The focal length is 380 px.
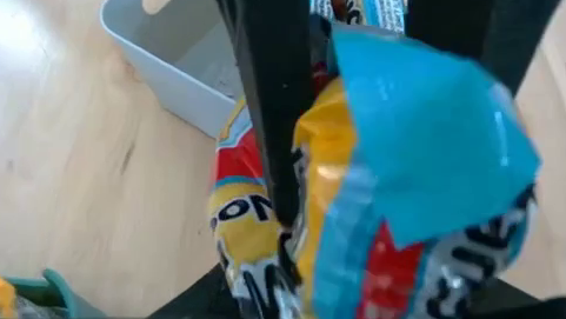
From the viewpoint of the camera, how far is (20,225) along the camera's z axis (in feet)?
0.842

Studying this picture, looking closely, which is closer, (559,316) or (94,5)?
(559,316)

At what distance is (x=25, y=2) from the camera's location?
36.3 cm

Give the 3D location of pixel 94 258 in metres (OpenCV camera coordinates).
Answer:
(-0.122, 0.064, 0.245)

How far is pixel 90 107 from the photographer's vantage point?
0.303m

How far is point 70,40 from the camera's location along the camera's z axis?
33.8cm

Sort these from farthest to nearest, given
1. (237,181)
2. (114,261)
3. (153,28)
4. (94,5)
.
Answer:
(94,5), (153,28), (114,261), (237,181)

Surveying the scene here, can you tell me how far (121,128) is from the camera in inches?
11.53

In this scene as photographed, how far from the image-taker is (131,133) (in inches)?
11.43

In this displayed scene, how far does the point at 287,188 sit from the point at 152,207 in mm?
213

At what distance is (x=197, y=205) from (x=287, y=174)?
20.3 cm

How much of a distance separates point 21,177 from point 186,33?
163mm

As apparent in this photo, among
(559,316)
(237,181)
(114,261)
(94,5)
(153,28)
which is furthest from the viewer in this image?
(94,5)

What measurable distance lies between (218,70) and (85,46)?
0.124 m

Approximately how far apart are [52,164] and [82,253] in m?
0.077

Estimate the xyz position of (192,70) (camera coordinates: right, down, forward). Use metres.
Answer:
(-0.073, -0.071, 0.313)

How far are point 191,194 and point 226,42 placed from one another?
13.7 centimetres

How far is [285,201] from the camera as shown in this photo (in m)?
0.071

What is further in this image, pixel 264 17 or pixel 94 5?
pixel 94 5

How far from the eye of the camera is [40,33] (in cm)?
34.4

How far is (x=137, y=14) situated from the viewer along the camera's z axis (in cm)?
26.0

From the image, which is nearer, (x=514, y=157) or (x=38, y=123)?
(x=514, y=157)

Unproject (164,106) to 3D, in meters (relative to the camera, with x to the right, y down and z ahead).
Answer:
(-0.092, -0.041, 0.300)
